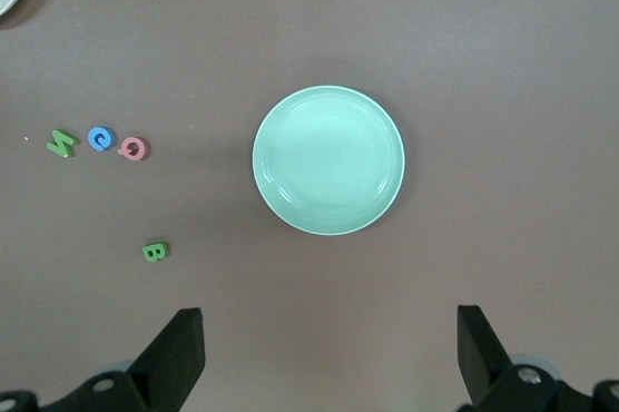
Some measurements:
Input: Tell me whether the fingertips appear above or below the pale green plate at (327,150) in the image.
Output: The fingertips appear below the pale green plate at (327,150) in the image.
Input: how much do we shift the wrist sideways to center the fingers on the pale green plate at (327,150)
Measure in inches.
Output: Just about 1.1 inches left.
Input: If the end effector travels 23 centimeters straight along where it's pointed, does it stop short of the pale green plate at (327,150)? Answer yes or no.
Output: yes
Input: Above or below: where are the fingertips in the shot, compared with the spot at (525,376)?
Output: The fingertips appear above the spot at (525,376) in the shot.
